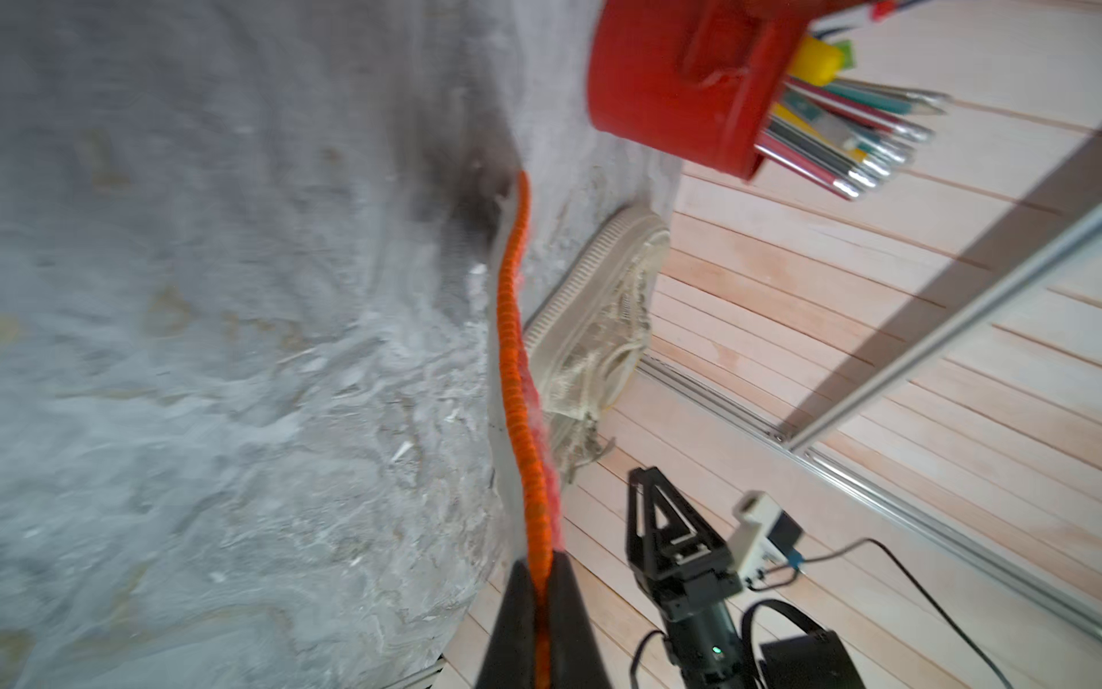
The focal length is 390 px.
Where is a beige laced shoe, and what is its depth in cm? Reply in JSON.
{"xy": [587, 333], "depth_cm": 34.4}
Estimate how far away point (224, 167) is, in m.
0.121
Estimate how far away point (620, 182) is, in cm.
37.3
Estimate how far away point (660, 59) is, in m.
0.219
